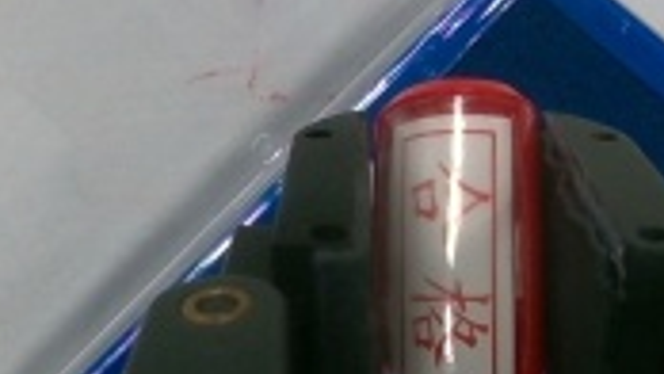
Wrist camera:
The z-distance from the camera to the red cylindrical stamp @ (x=456, y=265) is 10.2 cm.
Along the camera's viewing axis, the spot at (x=341, y=360) is 8.5 cm out.
Between the spot at (x=360, y=93) and the spot at (x=536, y=356), the lens is nearest to the spot at (x=536, y=356).
The spot at (x=139, y=82) and the red cylindrical stamp @ (x=456, y=265) sit about 10.0 cm from each other.
In this image, the depth of the spot at (x=139, y=82) is roughly 18.0 cm.
Taking depth into account, the spot at (x=536, y=356) and the spot at (x=360, y=93) are 7.2 cm apart.
